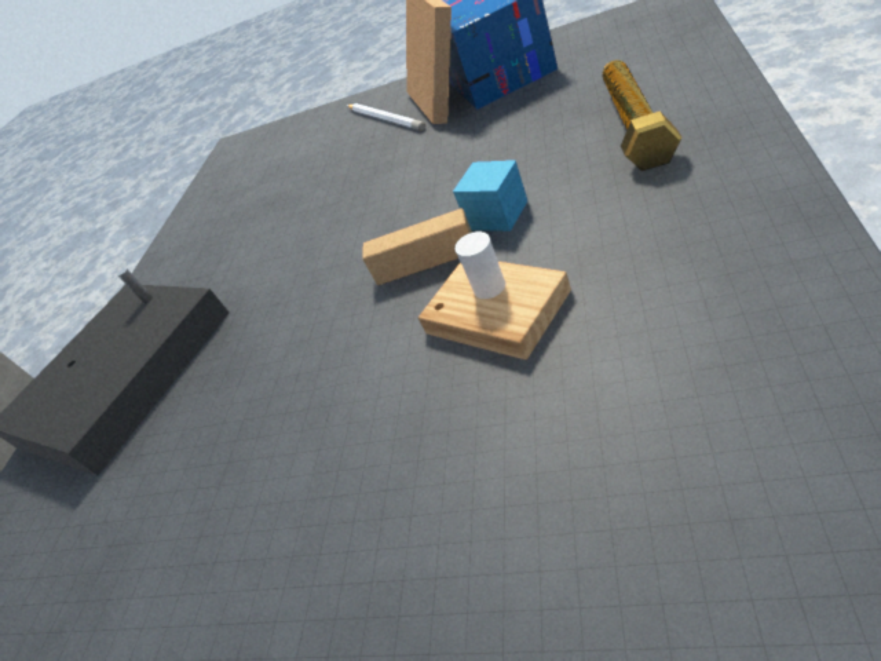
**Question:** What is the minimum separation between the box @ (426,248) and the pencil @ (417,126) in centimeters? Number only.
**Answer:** 18

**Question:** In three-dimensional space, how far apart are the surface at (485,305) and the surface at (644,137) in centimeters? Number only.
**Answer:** 15

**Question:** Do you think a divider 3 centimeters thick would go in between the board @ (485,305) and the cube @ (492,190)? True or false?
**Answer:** True.

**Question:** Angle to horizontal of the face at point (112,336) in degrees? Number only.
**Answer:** 0

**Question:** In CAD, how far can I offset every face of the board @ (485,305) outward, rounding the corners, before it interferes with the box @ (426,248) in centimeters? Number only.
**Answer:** 2

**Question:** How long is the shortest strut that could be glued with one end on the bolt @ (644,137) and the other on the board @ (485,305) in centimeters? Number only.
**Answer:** 11

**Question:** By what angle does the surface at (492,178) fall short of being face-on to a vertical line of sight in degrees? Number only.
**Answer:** 0

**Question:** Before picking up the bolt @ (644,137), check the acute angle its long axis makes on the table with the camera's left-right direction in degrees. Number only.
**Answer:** 90

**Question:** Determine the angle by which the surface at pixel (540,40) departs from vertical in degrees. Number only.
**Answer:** 0

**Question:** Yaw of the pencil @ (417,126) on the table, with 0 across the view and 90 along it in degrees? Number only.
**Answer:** 51

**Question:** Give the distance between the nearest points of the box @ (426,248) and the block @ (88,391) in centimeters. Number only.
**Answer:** 12

